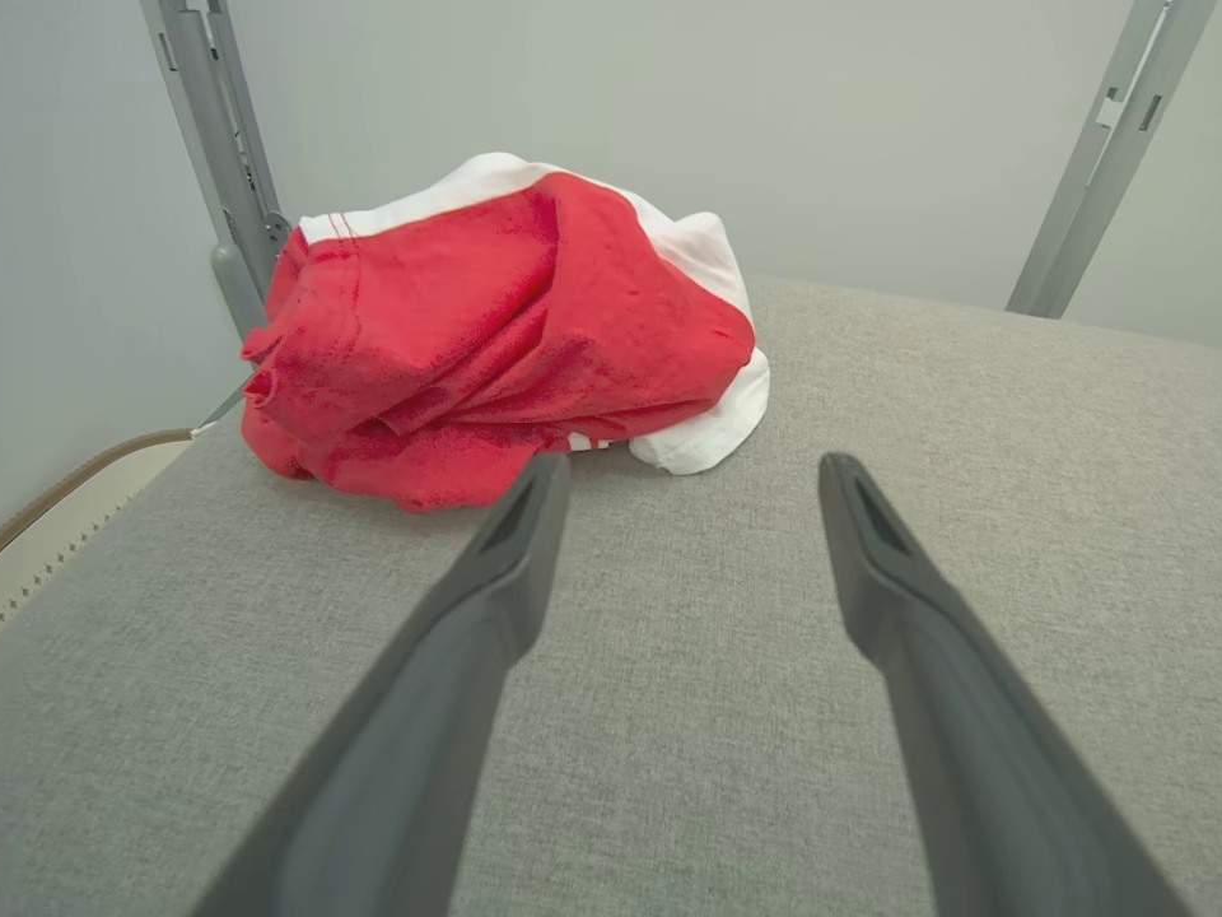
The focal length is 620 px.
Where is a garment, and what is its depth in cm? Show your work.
Position in the image: (507, 316)
Edges: (256, 364), (743, 290)
Size in pixels = √((743 - 256)² + (364 - 290)²) = 493 px
Physical size ≈ 18.4 cm
Depth = focal length × physical size / size in pixels = 620 × 18.4 / 493 = 23.1 cm
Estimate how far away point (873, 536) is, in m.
0.086
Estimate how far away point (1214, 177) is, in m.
0.661
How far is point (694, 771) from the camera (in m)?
0.198
